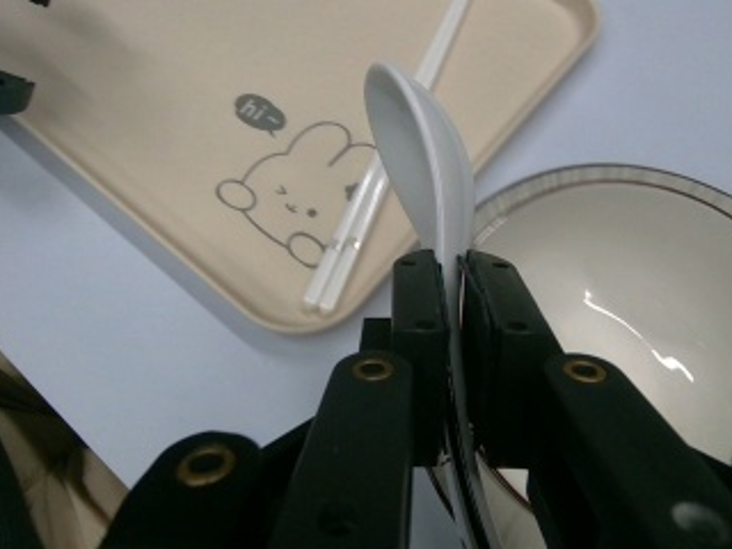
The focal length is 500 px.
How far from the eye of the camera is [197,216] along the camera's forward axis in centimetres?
24.6

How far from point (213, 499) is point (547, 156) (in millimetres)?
242

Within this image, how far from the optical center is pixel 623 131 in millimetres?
257

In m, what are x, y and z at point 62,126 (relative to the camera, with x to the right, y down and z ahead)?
(-0.156, -0.077, 0.270)

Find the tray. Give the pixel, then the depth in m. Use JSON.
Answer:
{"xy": [129, 147], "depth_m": 0.263}

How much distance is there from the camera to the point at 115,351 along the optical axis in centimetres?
22.5

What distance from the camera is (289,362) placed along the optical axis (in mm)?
218

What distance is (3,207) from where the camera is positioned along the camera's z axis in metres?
0.26

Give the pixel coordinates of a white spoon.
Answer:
(415,147)

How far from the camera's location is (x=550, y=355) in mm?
75

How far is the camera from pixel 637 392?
63mm

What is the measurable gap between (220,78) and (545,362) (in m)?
0.26

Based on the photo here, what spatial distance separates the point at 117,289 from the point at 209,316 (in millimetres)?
46

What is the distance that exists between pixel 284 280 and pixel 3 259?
0.437 feet

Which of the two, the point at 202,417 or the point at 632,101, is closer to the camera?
the point at 202,417

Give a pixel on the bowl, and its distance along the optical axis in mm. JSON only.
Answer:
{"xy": [723, 344], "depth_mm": 190}

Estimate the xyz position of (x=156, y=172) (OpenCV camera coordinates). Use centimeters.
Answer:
(-10.4, -5.1, 25.7)

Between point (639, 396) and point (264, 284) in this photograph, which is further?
point (264, 284)

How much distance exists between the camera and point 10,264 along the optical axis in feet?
0.80
